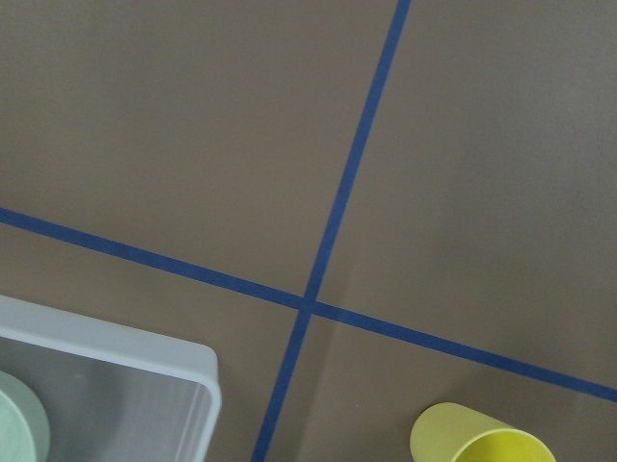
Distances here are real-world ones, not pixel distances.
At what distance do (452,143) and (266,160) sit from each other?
137 mm

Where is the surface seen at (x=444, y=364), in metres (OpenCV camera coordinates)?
(0.098, 0.095, 0.325)

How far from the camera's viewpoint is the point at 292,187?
31.6cm

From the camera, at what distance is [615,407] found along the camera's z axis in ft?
1.112

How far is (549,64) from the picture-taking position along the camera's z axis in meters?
0.340

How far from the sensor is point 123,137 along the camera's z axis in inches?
11.94

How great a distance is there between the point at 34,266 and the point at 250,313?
0.476 ft

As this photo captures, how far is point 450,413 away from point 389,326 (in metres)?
0.069

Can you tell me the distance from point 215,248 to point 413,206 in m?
0.144

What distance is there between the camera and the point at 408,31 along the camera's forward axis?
32.8cm

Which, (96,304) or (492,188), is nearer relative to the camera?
(96,304)

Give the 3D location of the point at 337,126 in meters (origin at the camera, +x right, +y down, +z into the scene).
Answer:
(0.021, -0.077, 0.320)

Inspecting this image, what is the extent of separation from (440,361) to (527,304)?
0.079 m

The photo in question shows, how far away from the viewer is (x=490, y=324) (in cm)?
32.9

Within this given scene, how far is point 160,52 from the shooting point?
0.307 meters

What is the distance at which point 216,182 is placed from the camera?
1.016 ft

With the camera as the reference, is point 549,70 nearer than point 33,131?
No

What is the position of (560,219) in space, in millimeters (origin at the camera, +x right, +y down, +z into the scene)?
(190, -10, 338)

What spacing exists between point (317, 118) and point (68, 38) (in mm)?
176

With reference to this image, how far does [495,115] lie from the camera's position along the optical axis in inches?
13.15

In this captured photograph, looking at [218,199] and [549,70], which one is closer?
[218,199]
